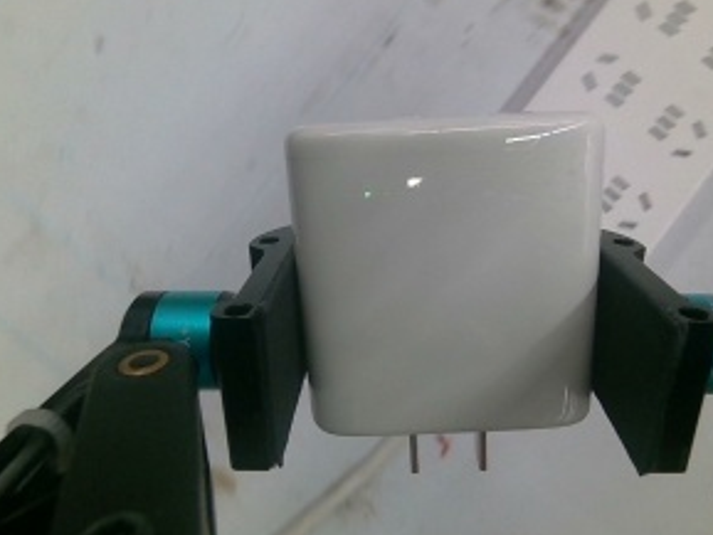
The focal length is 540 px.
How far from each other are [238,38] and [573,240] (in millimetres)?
246

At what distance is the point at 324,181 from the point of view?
3.27 inches

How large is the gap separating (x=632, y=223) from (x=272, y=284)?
208mm

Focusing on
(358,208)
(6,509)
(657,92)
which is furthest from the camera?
(657,92)

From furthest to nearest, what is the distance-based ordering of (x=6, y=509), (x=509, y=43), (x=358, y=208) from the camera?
(x=509, y=43) > (x=358, y=208) > (x=6, y=509)

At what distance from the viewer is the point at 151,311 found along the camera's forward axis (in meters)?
0.089

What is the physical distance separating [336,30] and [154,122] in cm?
10.5

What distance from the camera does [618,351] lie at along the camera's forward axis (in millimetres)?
84

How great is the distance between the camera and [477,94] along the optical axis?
10.64 inches

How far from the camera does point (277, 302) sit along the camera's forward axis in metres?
0.083

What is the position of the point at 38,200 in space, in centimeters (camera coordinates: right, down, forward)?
(-16.3, -3.4, 28.5)

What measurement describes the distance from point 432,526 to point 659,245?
0.184 metres

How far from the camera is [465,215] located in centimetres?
8.3

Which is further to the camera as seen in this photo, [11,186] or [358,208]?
[11,186]

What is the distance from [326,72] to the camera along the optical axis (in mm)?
276

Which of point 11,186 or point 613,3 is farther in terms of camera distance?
point 11,186

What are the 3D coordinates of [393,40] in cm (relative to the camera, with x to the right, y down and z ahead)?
(1.9, -11.7, 27.4)

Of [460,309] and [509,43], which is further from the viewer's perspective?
[509,43]

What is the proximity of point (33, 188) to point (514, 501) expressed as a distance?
0.294 metres

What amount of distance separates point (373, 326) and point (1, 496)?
0.053 m

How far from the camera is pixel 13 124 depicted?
28.7 centimetres

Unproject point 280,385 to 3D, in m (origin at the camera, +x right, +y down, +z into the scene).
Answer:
(-0.012, 0.018, 0.083)

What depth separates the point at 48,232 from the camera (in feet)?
0.934
